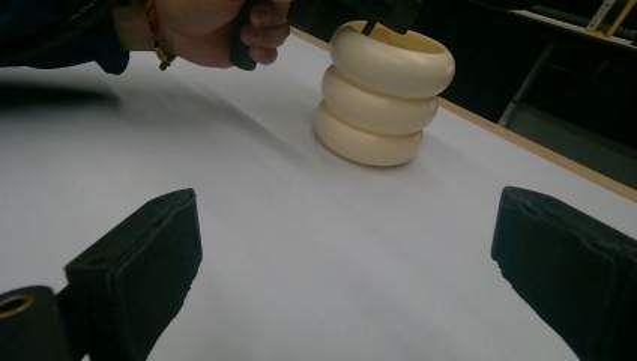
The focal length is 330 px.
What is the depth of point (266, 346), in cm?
14.9
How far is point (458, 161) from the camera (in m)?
0.333
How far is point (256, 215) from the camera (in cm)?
21.3
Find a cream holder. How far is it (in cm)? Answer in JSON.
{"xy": [388, 77], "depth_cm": 23.5}
